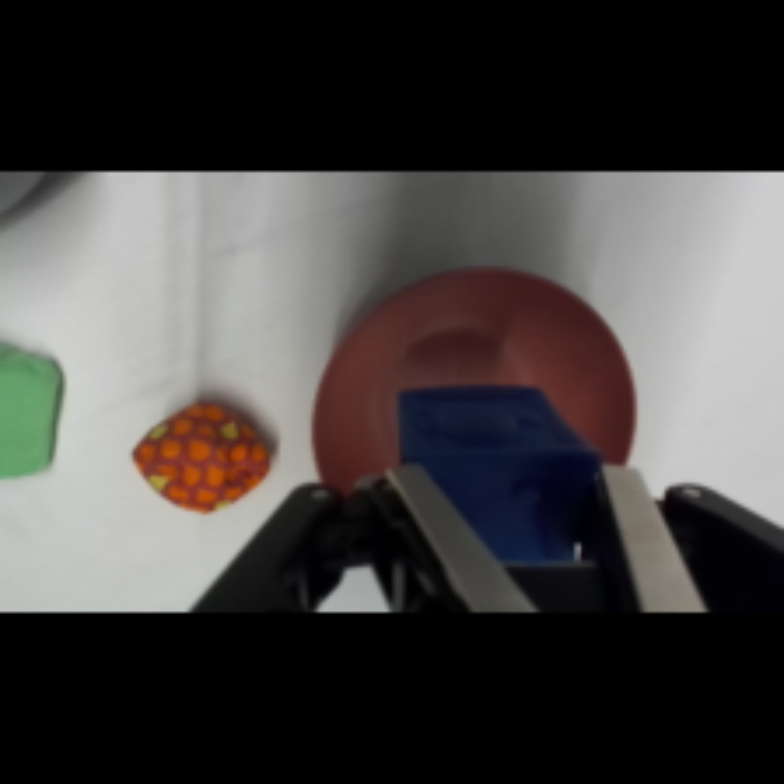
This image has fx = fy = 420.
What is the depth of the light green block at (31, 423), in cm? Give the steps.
Real size ≈ 7.5 cm
Edges: (31, 358), (31, 474)
Size in the image = 474 - 358 = 116 px
Distance from the camera = focal length · real size / size in the image = 420 · 7.5 / 116 = 27.2 cm
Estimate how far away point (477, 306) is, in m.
0.254
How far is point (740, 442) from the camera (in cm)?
30.6
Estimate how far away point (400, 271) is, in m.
0.263
